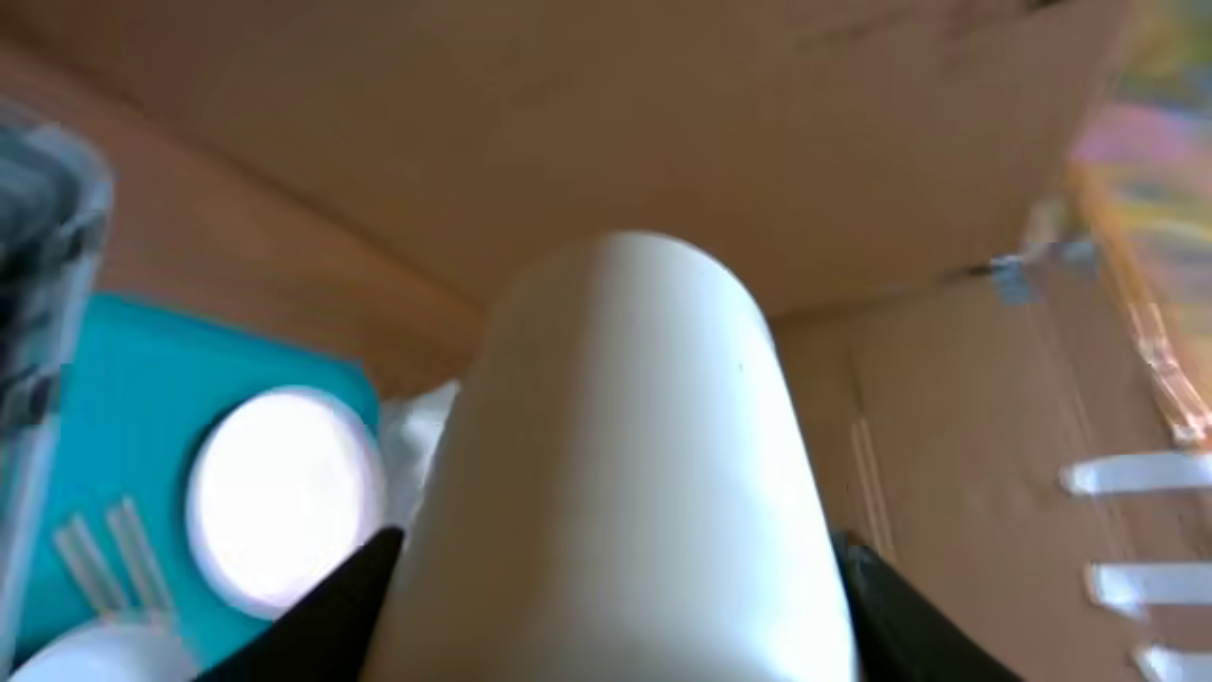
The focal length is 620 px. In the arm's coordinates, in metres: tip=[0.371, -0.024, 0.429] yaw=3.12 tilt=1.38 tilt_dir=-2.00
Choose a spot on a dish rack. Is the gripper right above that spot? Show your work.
Dish rack: at (57, 180)
Going straight down, the gripper lands at: (603, 560)
Offset right in the image ≈ -0.025 m
Offset up in the image ≈ 0.260 m
Image right, in the arm's axes = (cos(yaw), sin(yaw)) = (cos(3.12), sin(3.12)) = (-1.000, 0.022)
Image up, in the arm's axes = (-sin(yaw), cos(yaw)) = (-0.022, -1.000)
Move = offset right × image right + offset up × image up = -0.025 × (-1.000, 0.022) + 0.260 × (-0.022, -1.000) = (0.019, -0.261) m
Goal = tip + move = (0.371, -0.024) + (0.019, -0.261) = (0.390, -0.285) m
Distance to move = √(0.019² + (-0.261)²) = 0.262 m
Lined up (within 0.02 m)? 0.262 ≥ 0.02, so no
